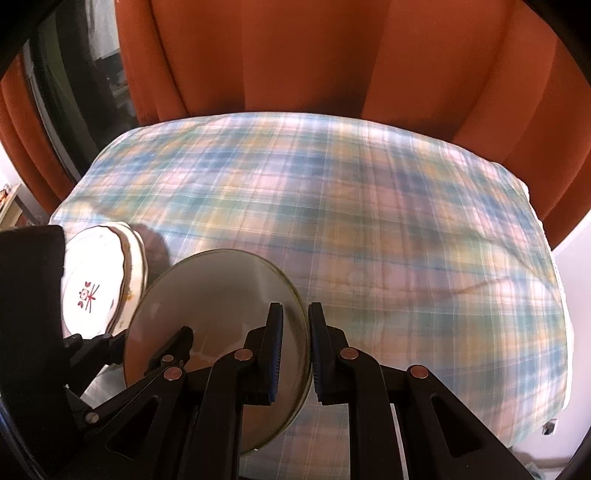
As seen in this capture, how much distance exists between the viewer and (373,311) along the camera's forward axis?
0.22 m

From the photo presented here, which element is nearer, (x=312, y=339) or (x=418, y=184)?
(x=312, y=339)

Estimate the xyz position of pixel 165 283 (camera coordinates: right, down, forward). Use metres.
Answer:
(-0.083, 0.019, 0.130)

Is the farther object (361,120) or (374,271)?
(361,120)

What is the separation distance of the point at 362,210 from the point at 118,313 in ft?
1.02

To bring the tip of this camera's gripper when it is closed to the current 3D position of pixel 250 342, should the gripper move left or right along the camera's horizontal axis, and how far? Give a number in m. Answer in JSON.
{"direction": "left", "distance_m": 0.018}

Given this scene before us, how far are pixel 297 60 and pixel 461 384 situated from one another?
0.57m

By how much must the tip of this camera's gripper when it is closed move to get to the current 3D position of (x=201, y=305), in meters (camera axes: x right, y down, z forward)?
(-0.062, -0.002, 0.010)

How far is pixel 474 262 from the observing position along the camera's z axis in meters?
0.24

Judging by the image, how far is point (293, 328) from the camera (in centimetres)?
10.7

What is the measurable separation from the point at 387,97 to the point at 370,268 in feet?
1.19

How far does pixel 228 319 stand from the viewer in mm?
140

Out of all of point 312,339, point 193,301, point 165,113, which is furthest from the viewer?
point 165,113

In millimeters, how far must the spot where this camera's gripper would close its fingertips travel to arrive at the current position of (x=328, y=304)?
102

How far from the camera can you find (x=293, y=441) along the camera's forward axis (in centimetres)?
15.2

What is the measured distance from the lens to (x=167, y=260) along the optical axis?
0.25 meters

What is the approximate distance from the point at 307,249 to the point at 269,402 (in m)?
0.20

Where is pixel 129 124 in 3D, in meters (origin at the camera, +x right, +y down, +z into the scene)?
(-1.197, -0.938, 1.138)

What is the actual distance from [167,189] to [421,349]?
40.9 cm

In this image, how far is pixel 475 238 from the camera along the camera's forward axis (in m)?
0.27

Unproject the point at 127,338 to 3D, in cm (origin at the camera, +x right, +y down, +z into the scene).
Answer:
(-10.8, 5.5, 11.2)

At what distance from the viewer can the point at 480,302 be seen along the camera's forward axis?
8.50 inches

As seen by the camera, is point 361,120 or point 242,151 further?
point 361,120

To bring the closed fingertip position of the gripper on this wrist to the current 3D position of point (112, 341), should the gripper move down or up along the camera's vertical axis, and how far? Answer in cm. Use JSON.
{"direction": "down", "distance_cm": 2.1}

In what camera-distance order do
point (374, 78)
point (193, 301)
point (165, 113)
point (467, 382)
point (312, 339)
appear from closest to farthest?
point (312, 339), point (193, 301), point (467, 382), point (374, 78), point (165, 113)

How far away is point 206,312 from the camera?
0.459 ft

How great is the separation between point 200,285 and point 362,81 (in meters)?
0.46
